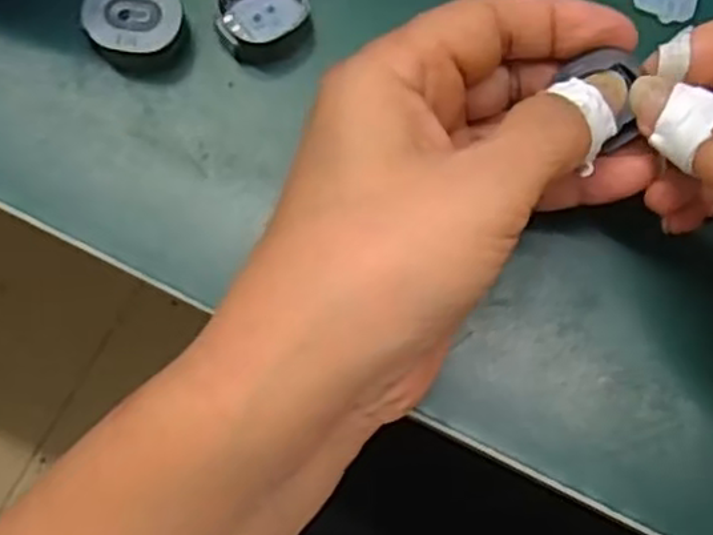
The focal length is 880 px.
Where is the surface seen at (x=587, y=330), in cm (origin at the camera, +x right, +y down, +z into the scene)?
(7.2, 2.0, 27.0)

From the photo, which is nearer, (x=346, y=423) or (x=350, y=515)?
(x=346, y=423)

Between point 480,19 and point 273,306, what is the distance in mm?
94

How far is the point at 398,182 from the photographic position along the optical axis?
8.00 inches

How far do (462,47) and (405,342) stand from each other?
0.080m

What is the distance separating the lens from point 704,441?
0.263 meters

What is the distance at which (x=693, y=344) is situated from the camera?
271mm

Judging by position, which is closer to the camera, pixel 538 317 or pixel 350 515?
pixel 538 317

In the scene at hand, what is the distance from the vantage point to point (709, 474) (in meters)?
0.260

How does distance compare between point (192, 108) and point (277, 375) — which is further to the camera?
point (192, 108)

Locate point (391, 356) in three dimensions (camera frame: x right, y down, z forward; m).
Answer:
(0.008, 0.020, 0.205)

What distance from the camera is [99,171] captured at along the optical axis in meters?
0.279

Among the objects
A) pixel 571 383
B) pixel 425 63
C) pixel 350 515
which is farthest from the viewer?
pixel 350 515

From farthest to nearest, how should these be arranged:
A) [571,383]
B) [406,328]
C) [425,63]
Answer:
1. [571,383]
2. [425,63]
3. [406,328]

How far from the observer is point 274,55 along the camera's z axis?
28.8 cm

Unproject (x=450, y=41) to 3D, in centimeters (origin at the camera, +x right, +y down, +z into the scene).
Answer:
(2.4, -5.8, 22.6)

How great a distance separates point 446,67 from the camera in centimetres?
22.6

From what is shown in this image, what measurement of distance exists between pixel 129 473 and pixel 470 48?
0.436ft

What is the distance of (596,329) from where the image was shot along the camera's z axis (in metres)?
0.270

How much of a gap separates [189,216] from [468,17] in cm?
10.5

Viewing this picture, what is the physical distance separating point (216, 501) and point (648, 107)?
149mm

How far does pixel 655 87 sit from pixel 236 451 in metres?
0.143

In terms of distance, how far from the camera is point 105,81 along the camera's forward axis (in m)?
0.287
